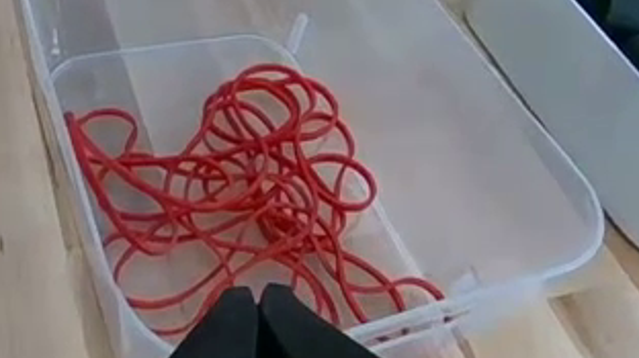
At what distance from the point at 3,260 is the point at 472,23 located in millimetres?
274

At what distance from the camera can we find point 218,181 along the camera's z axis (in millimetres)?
264

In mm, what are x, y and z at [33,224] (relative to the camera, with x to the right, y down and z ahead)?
(-107, 17, 235)

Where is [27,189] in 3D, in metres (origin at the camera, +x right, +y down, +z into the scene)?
(-0.113, 0.004, 0.243)

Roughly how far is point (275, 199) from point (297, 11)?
0.412 ft

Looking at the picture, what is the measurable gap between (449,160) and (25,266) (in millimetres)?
190

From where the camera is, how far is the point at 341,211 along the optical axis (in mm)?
269

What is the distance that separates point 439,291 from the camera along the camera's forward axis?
0.861ft

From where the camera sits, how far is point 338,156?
28.3 centimetres

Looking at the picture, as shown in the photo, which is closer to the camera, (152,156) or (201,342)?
(201,342)

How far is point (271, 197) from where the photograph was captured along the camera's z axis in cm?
26.0

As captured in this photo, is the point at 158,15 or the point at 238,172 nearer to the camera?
the point at 238,172

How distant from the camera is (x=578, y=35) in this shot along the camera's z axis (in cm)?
31.1

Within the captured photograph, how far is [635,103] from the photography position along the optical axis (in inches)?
11.46

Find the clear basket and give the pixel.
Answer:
[431, 140]

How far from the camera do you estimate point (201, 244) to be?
24.8 cm

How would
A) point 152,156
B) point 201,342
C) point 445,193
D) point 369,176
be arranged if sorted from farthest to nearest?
point 445,193 > point 369,176 > point 152,156 > point 201,342
